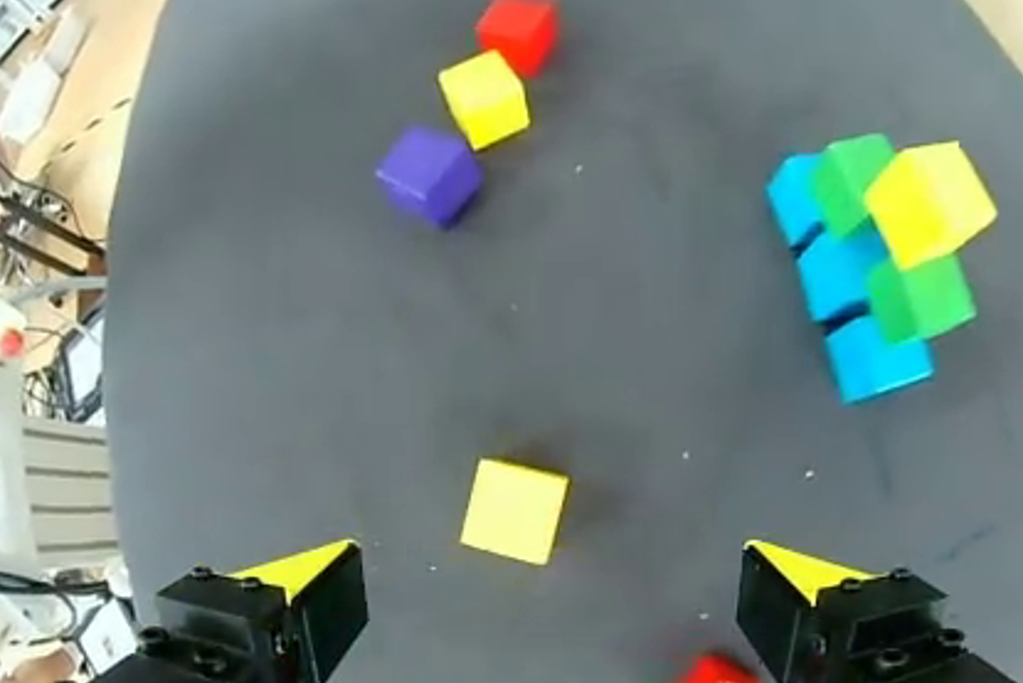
After rotating this photo by 180 degrees, is the purple cube located at x=432, y=173 to the left or right of the green cube located at x=925, y=299?
[a] left
[b] right

b

A scan reads the image's pixels row by row starting from the bottom. Which does it reach first, the purple cube located at x=432, y=173 or the green cube located at x=925, y=299?
[a] the green cube
[b] the purple cube

a

If the robot collected items in top-down order as shown in the photo, which of the purple cube located at x=432, y=173 or the green cube located at x=925, y=299 would be collected earlier?
[a] the purple cube
[b] the green cube

a

If you're looking at the green cube located at x=925, y=299 in the image and want to look at the yellow cube located at x=513, y=509 next, which way do you shift your gaze, right or left?
[a] right
[b] left

b

